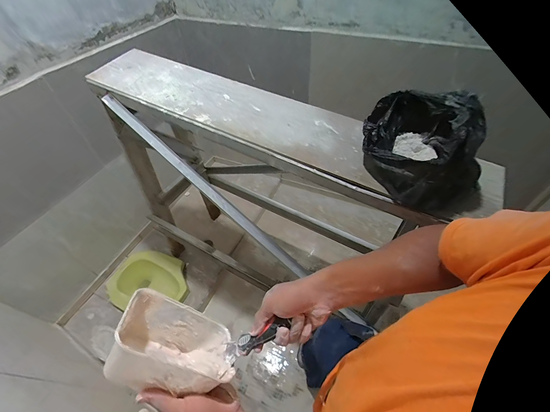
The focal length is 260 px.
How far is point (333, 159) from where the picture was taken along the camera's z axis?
59.3 cm

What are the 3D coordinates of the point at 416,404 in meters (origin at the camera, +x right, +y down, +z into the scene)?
(0.134, 0.188, 0.245)

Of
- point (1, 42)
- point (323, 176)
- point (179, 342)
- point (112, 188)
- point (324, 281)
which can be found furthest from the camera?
point (112, 188)

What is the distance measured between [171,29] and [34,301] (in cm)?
155.2

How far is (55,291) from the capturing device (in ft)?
4.181

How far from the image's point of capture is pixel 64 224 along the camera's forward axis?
1.267 m

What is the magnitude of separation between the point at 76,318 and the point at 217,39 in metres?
1.686

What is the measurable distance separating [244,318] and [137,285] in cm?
63.9

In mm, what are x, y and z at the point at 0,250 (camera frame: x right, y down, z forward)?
(-1126, 184, 1068)

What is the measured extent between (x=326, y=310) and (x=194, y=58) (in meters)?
1.697

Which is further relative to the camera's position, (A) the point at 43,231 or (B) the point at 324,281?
(A) the point at 43,231

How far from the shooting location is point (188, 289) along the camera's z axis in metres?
1.464

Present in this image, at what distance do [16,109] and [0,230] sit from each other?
48.5 centimetres

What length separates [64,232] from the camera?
1276mm

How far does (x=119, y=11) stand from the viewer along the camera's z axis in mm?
1216

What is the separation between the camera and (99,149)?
1255mm

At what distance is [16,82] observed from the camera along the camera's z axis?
3.105 ft

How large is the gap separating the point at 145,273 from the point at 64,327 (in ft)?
1.387

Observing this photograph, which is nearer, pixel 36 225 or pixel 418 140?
pixel 418 140

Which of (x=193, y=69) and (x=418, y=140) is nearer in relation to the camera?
(x=418, y=140)

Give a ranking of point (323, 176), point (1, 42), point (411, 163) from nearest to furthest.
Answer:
point (411, 163)
point (323, 176)
point (1, 42)

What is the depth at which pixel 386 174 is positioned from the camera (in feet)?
1.748

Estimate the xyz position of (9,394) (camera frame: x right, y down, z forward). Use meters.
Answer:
(-0.571, 0.406, 0.561)
